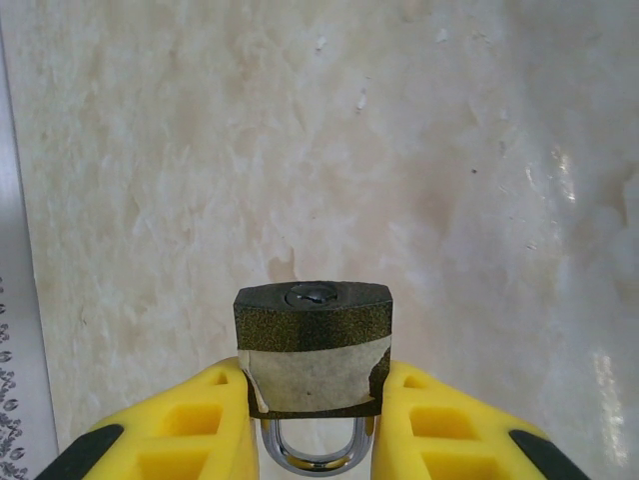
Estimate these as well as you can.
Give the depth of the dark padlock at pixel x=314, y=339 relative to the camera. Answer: Close to 7.6 centimeters.
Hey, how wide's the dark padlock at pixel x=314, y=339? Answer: About 3.1 centimeters.
